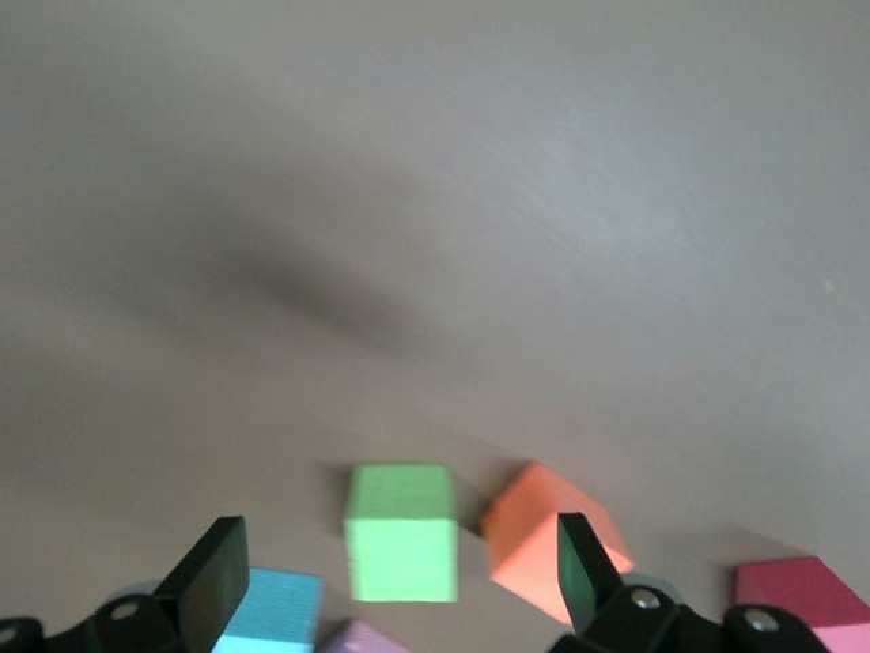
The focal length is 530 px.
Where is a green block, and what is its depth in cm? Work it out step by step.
Pixel: (400, 520)
Endpoints: (401, 465), (401, 600)
Apparent size = 600 - 465 = 135 px
Physical size ≈ 8.0 cm
Distance = focal length * physical size / apparent size = 530 * 8.0 / 135 = 31.4 cm
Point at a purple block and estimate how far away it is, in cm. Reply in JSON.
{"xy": [363, 633], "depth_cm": 38.7}
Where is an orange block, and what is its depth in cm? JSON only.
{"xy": [518, 524], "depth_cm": 32.4}
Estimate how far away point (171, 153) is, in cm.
29.1
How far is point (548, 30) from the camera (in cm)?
27.8
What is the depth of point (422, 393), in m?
0.339
